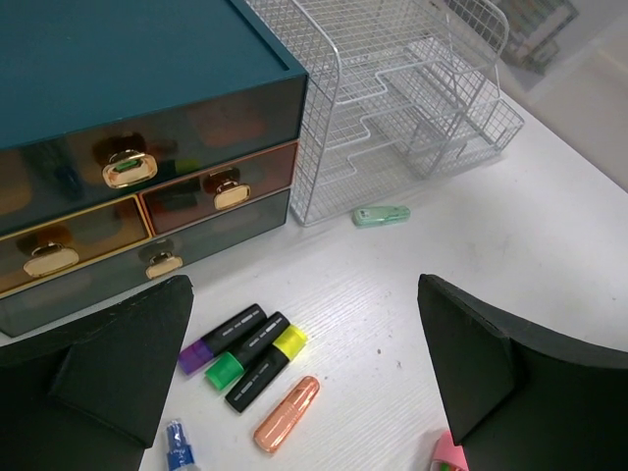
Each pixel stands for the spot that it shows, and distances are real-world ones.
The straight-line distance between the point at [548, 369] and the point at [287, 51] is 13.4 in.
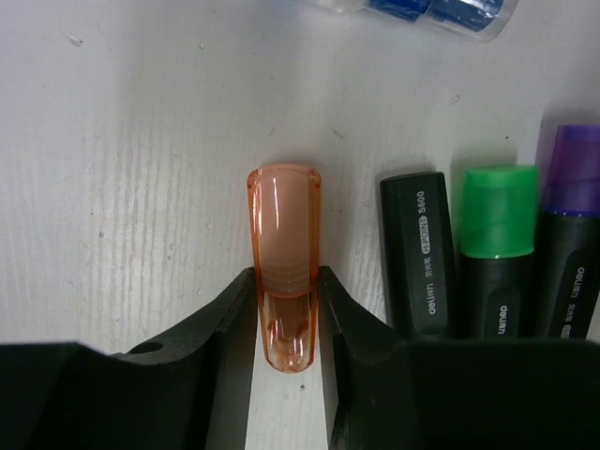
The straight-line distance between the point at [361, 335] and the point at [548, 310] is 4.1 in.
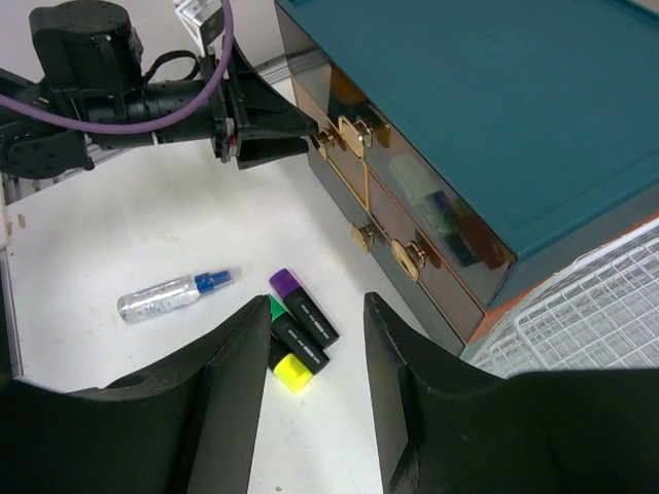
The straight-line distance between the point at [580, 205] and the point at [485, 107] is 3.7 in.
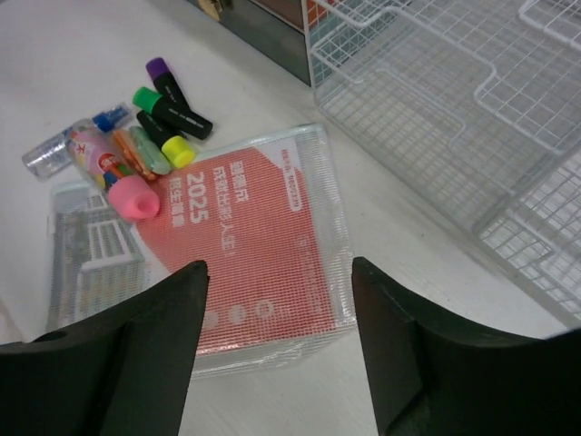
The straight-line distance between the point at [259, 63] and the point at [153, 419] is 17.2 in.
